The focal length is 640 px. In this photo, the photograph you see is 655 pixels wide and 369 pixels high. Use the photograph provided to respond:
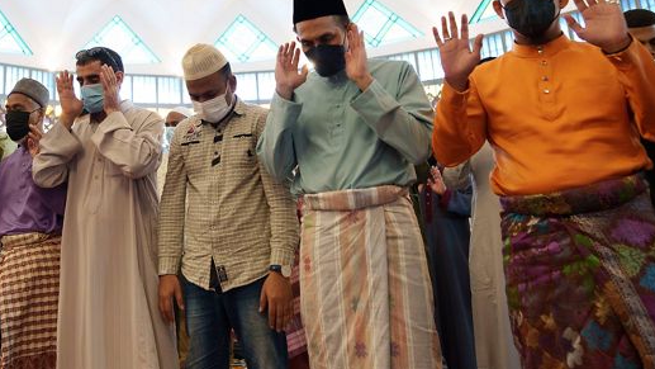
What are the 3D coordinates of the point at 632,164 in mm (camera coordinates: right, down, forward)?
(642, -54, 1637)

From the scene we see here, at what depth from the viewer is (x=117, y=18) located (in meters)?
18.8

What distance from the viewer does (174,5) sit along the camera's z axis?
63.1ft

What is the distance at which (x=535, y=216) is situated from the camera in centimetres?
162

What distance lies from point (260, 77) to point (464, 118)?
18.5 metres

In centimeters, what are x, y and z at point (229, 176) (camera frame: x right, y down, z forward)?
(-32, -3, 201)

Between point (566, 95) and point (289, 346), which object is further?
point (289, 346)

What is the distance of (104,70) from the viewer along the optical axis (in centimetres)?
210

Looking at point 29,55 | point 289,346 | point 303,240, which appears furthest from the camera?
point 29,55

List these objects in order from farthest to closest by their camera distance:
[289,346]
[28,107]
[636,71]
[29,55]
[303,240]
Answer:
[29,55]
[289,346]
[28,107]
[303,240]
[636,71]

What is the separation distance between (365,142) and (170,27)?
19.0 m

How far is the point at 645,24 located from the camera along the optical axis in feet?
9.40

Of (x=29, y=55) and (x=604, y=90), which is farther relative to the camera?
(x=29, y=55)

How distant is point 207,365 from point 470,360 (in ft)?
7.26

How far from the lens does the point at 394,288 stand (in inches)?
69.1

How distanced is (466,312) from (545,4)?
2438 mm

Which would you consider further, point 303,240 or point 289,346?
point 289,346

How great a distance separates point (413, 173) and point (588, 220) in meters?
0.50

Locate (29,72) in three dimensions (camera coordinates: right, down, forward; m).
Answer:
(-8.71, -3.25, 17.07)

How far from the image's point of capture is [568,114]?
5.39ft

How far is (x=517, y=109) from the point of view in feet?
5.57

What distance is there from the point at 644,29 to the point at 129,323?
7.32 feet

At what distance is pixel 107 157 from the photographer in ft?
6.78
